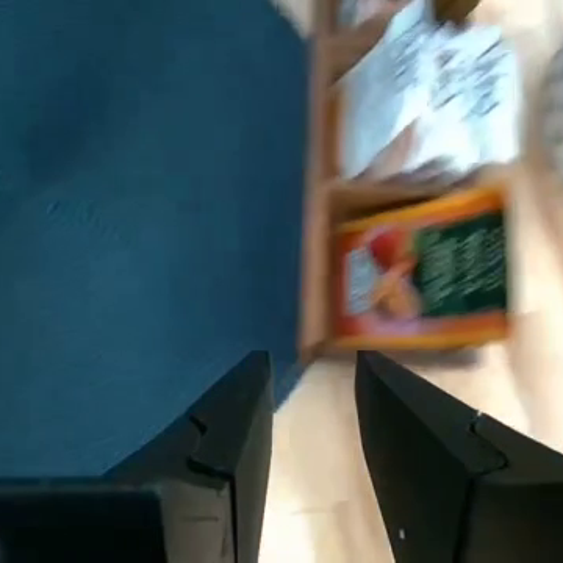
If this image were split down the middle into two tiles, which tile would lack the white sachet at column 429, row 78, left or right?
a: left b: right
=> a
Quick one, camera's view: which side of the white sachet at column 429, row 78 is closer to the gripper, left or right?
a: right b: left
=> b
